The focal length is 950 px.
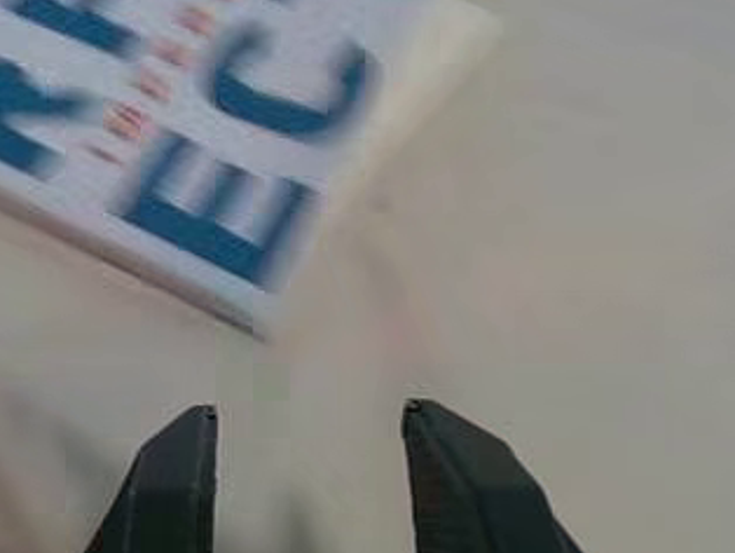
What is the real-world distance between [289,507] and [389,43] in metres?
0.100

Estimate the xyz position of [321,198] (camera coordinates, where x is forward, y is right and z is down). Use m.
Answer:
(0.201, -0.010, -0.016)

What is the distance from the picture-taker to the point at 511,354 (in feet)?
0.683

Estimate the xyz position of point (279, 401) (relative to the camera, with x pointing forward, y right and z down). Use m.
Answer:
(0.189, -0.017, 0.025)

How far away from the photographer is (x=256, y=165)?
205 mm

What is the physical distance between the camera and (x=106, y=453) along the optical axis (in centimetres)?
18.0

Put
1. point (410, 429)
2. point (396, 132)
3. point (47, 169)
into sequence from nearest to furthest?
point (410, 429), point (47, 169), point (396, 132)

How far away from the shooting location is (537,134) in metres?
0.268

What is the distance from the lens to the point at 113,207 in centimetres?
20.4

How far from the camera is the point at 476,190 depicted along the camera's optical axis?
0.246 meters

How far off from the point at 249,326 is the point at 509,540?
0.401ft

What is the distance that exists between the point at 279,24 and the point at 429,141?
58 mm

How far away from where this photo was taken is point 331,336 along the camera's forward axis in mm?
202

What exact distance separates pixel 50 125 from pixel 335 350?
0.273 ft

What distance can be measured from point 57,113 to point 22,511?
9.0 cm

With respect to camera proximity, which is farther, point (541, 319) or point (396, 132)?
point (396, 132)

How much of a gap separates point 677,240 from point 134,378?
13.6 cm

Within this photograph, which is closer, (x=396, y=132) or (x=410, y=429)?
(x=410, y=429)

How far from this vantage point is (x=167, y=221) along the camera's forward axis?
7.95 inches

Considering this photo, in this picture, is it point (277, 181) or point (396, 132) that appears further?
point (396, 132)

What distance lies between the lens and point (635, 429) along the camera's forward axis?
0.200 meters

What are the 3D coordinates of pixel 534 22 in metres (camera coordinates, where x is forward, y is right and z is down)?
(0.312, 0.051, -0.078)

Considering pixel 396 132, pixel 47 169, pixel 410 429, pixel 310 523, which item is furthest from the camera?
pixel 396 132
